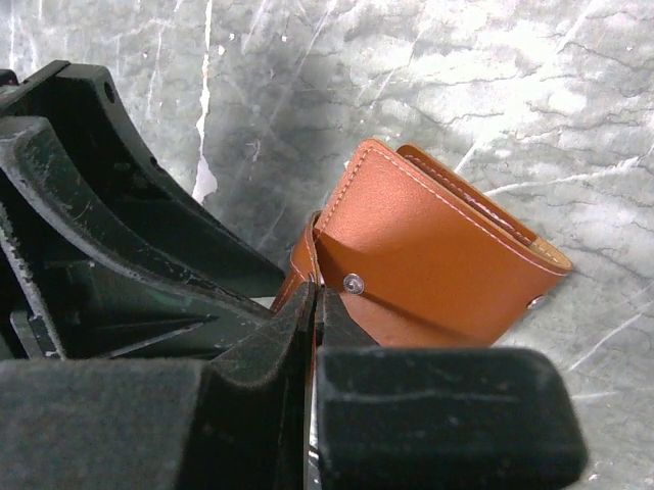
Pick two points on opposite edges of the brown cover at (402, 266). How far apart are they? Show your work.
Physical span ~ 7.7 cm
Edges: (321, 213), (502, 332)
Apparent span = sqrt((502 - 321)**2 + (332 - 213)**2) = 217 px
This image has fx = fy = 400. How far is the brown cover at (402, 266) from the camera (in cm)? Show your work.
Depth = focal length * physical span / apparent span = 400 * 7.7 / 217 = 14.2 cm
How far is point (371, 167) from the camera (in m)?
0.135
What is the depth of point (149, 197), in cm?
15.7
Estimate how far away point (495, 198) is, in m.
0.141
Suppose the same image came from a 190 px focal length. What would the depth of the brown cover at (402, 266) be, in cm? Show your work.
Depth = focal length * physical span / apparent span = 190 * 7.7 / 217 = 6.7 cm
